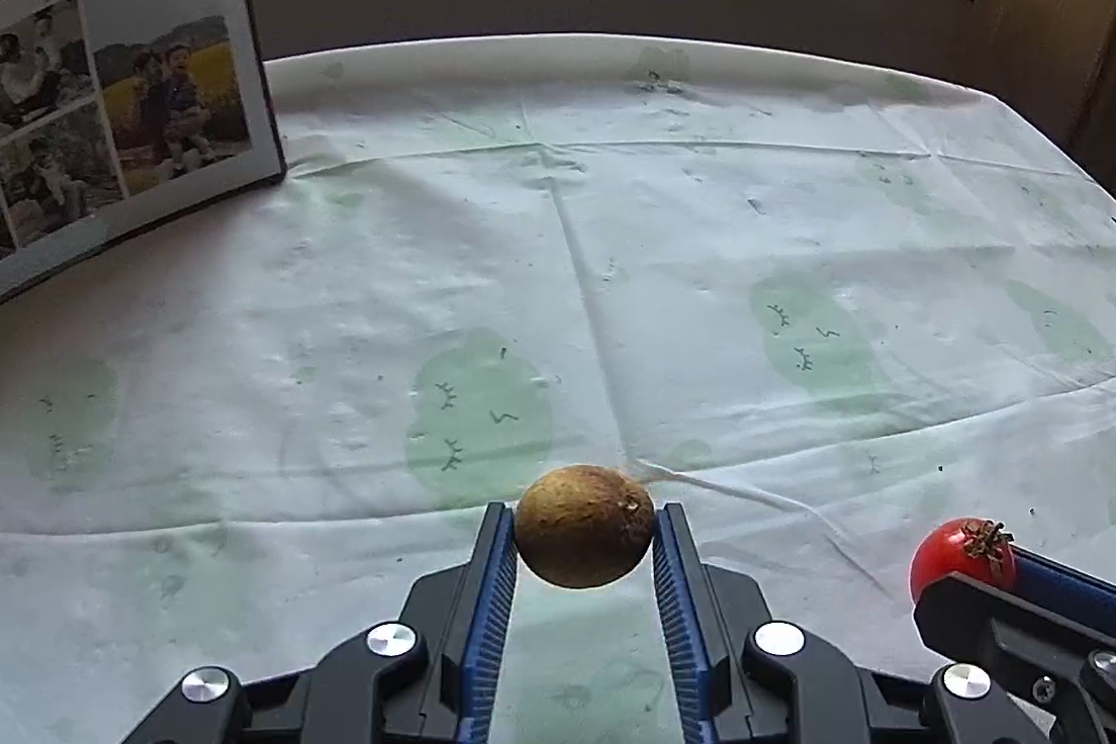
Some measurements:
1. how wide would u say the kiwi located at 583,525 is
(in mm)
A grasp on the kiwi located at 583,525 requires a jaw opening of about 26 mm.
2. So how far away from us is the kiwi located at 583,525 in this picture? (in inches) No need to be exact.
From the lens, the kiwi located at 583,525 is about 4 in away.
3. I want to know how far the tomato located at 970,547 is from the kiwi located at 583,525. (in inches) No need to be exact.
Measured point to point, the tomato located at 970,547 and the kiwi located at 583,525 are 4 in apart.
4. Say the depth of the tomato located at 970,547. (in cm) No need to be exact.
Seen from the camera, the tomato located at 970,547 lies at a depth of 12 cm.
